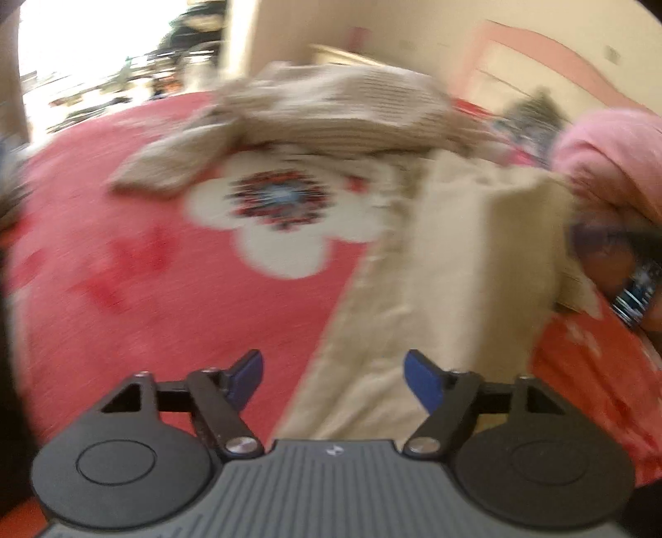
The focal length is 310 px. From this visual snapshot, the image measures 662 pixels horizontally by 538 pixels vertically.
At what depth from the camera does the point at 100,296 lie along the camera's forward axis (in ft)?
0.728

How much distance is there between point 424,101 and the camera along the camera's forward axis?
0.457 meters

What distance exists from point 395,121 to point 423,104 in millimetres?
85

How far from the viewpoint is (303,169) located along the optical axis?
16.94 inches

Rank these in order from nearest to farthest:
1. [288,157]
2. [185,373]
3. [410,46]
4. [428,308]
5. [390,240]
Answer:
[185,373] < [428,308] < [390,240] < [288,157] < [410,46]

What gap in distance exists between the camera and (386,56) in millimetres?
1403

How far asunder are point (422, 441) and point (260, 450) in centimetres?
3.5

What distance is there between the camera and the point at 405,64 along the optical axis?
1356mm

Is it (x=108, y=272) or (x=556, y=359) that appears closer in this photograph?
(x=108, y=272)

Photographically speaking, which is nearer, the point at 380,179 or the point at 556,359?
the point at 556,359

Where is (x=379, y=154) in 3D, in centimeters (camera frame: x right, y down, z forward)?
(6.8, -19.6, 43.6)

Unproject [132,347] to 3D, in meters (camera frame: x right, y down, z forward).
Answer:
(-0.159, 0.050, 0.203)

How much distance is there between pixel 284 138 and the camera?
1.358 ft

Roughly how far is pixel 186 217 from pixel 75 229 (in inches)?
5.69

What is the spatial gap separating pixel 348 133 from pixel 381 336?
304 mm

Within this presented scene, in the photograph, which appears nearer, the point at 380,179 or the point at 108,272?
the point at 108,272

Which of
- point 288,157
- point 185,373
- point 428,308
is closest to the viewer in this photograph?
point 185,373

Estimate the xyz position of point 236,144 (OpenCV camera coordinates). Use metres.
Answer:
(-0.145, -0.209, 0.415)

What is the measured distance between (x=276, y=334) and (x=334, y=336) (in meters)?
0.047

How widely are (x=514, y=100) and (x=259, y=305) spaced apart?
1418 mm

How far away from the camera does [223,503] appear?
0.041 m

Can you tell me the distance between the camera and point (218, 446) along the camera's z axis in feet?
0.192

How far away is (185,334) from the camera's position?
0.743 ft
